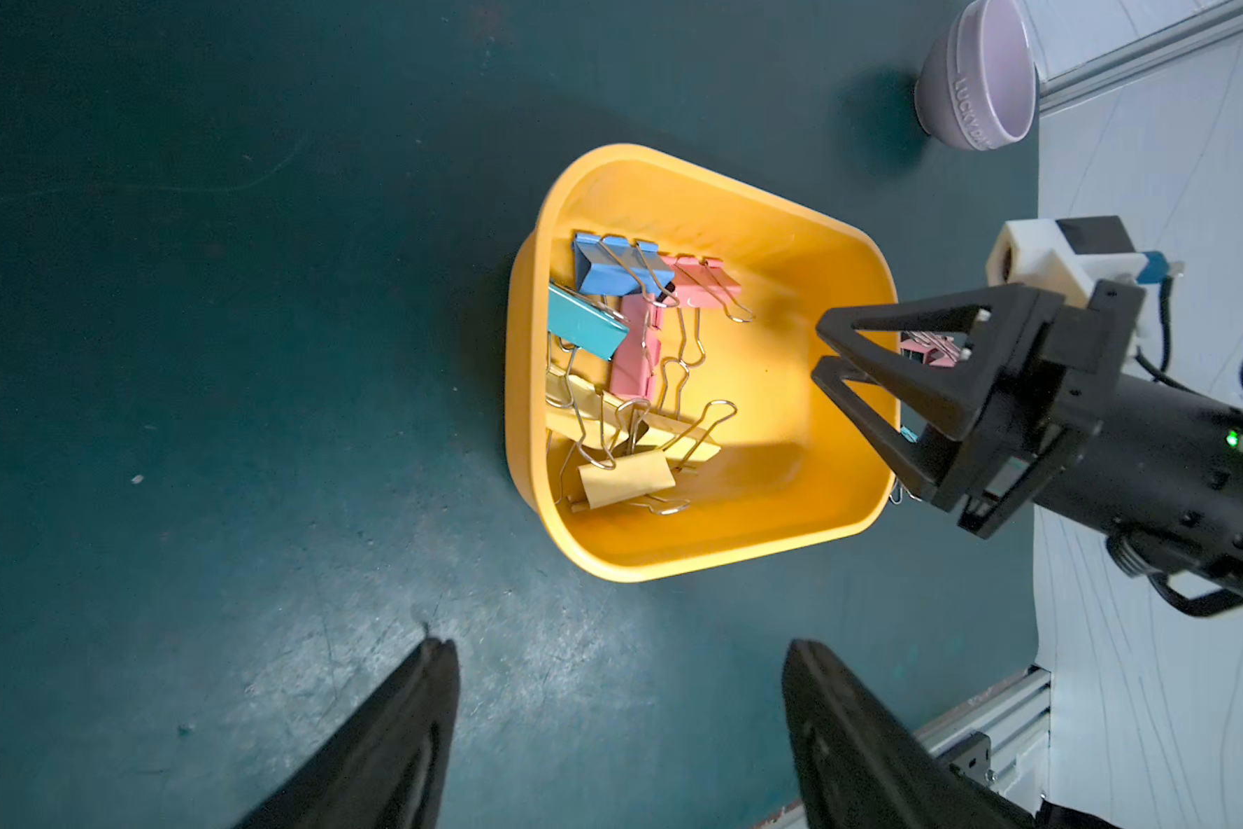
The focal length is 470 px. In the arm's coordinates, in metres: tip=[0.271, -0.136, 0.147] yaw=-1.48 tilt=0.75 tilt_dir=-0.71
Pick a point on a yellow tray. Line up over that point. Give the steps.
Yellow tray: pixel (684, 559)
Where the gripper would land: (455, 531)
Error right in the picture ~ 0.075 m
Error up in the picture ~ -0.008 m
Picture right, in the arm's axes = (cos(yaw), sin(yaw)) = (cos(-1.48), sin(-1.48)) = (0.091, -0.996)
Picture up, in the arm's axes = (-sin(yaw), cos(yaw)) = (0.996, 0.091)
Move = error right * picture right + error up * picture up = 0.075 * (0.091, -0.996) + (-0.008) * (0.996, 0.091) = (-0.001, -0.075) m
New position = tip + move = (0.271, -0.136) + (-0.001, -0.075) = (0.270, -0.211) m
Distance to move = sqrt((-0.001)**2 + (-0.075)**2) = 0.075 m
Lined up before moving (within 0.02 m)? 0.075 >= 0.02, so no
